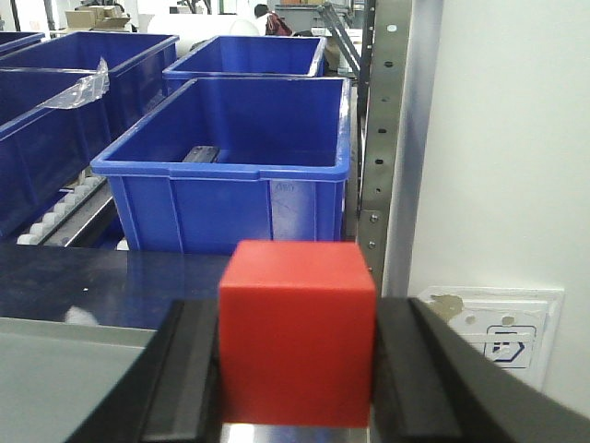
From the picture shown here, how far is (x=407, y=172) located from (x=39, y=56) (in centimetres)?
106.6

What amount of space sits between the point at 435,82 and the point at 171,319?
28.80 inches

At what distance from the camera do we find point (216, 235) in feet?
2.159

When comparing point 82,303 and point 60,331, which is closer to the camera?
point 60,331

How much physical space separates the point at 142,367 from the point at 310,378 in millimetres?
34

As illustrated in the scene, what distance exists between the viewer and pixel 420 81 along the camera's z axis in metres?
0.809

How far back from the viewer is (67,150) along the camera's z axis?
0.916 m

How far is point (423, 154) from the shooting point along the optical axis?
79.4 cm

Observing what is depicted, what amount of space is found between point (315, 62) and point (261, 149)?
10.00 inches

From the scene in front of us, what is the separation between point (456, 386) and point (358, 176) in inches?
31.42

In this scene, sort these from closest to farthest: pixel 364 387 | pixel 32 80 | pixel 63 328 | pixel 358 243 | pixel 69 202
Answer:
pixel 364 387 → pixel 63 328 → pixel 358 243 → pixel 69 202 → pixel 32 80

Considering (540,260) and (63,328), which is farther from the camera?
(540,260)

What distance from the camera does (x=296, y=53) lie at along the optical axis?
139.2 cm

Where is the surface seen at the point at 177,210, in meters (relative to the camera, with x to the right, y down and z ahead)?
(-0.164, 0.005, 0.640)

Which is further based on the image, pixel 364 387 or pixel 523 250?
pixel 523 250

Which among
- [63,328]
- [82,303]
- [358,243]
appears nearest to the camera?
[63,328]

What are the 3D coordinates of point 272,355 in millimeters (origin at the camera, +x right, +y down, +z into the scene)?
(-5, 30, 94)

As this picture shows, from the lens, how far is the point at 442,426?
70 mm

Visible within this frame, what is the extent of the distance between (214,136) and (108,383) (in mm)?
693

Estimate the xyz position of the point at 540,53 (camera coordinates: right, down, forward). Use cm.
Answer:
(37.5, -23.5, 70.7)

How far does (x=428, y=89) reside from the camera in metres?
0.771

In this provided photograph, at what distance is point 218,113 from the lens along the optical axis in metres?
1.016

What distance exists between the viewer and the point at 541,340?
0.866 meters
